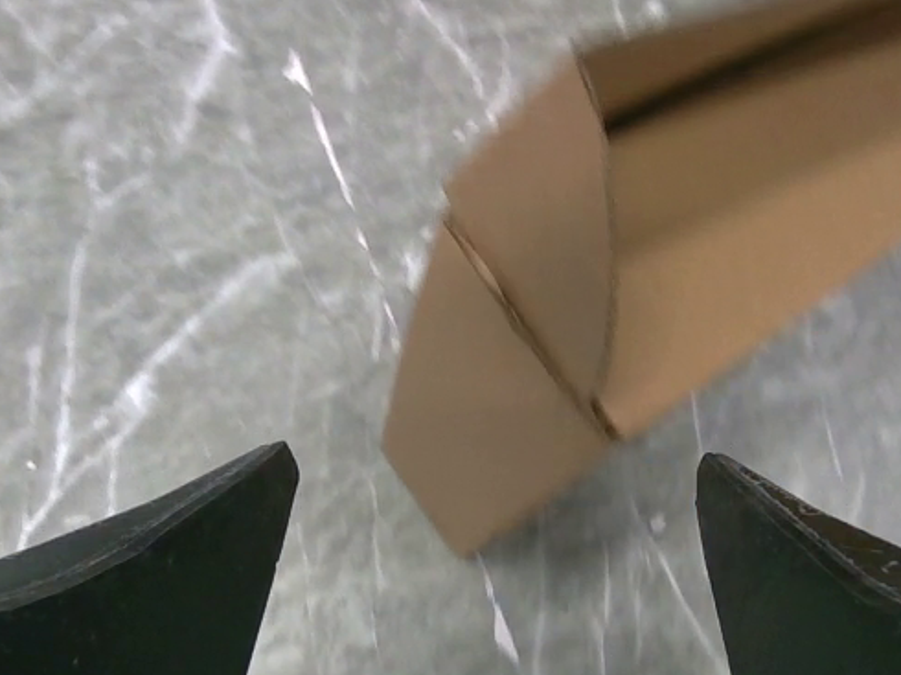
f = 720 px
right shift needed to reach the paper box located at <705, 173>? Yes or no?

Yes

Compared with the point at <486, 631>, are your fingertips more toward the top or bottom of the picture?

Top

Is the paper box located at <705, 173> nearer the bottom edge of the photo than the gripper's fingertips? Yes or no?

No

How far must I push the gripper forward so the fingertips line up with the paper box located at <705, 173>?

7.3 cm

